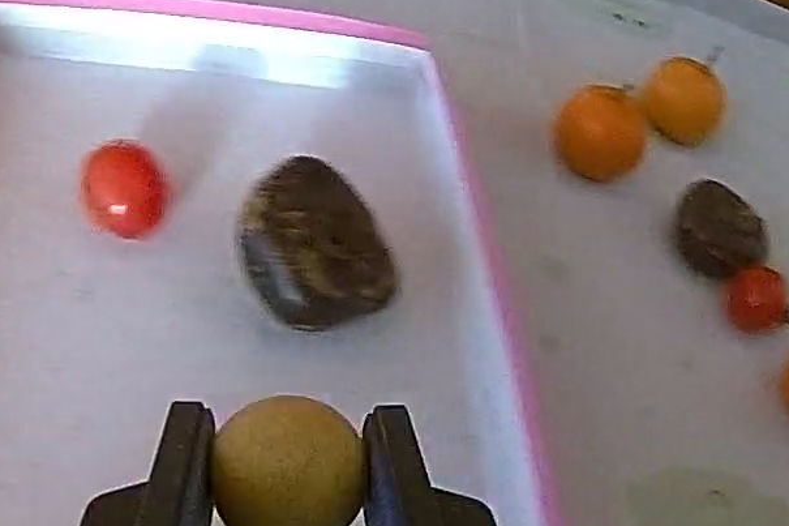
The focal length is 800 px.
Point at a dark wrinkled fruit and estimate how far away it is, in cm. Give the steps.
Location: (314, 256)
Opposite edges: (271, 171), (346, 320)
Size in the image = √((346 − 271)² + (320 − 171)²) = 167 px
Physical size ≈ 4.6 cm
Depth = focal length × physical size / size in the image = 800 × 4.6 / 167 = 22.0 cm
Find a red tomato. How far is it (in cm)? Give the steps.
Location: (119, 180)
Opposite edges: (123, 141), (123, 236)
Size in the image = 236 − 141 = 95 px
Physical size ≈ 2.9 cm
Depth = focal length × physical size / size in the image = 800 × 2.9 / 95 = 24.4 cm
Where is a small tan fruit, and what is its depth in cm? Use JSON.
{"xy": [286, 457], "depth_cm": 10.2}
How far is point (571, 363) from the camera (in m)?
0.248
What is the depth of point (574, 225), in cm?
29.4
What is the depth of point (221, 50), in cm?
30.2
